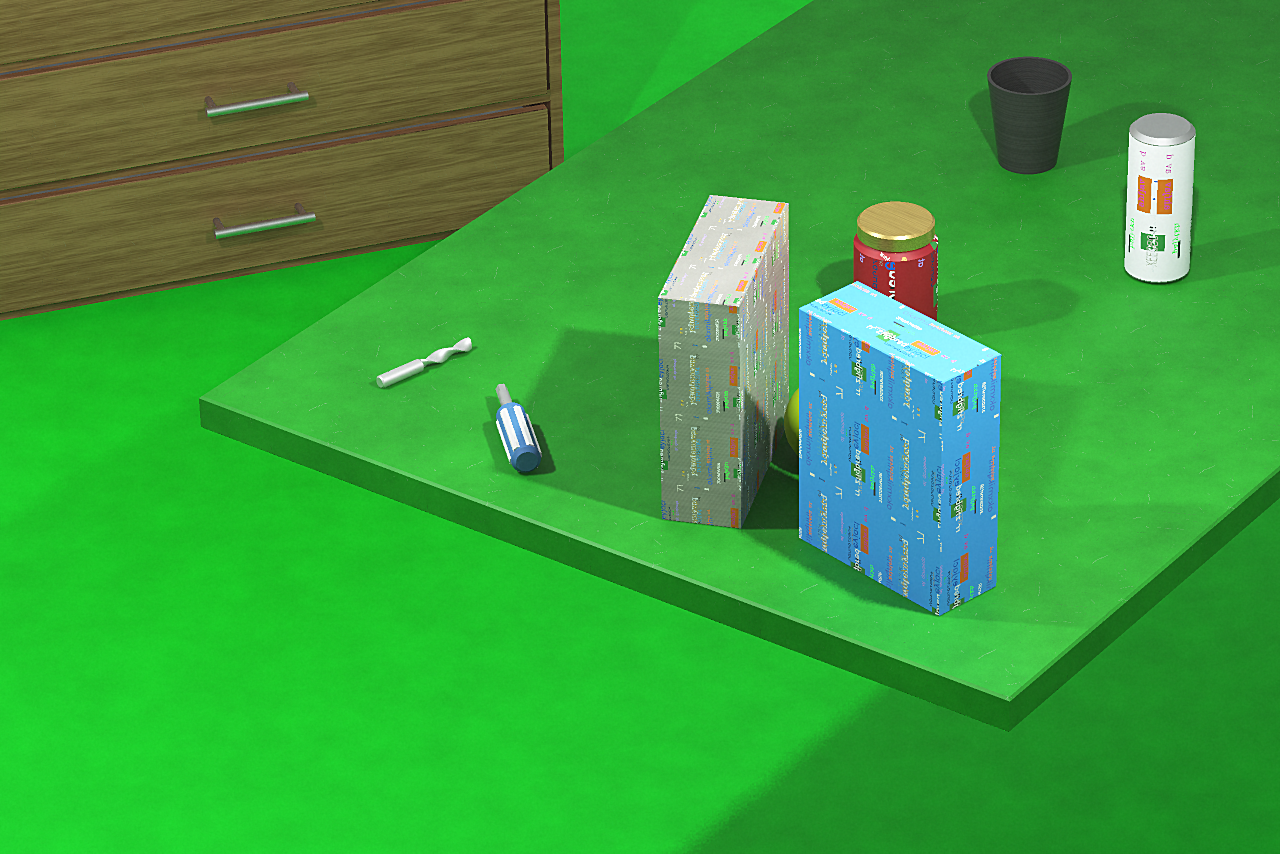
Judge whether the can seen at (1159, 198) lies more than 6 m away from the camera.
no
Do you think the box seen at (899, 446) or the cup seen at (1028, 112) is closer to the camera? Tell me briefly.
The box, it seems.
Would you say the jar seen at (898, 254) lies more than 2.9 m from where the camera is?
yes
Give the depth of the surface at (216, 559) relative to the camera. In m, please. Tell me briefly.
5.17 m from the camera.
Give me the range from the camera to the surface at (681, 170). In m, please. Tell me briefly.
4.34 m.
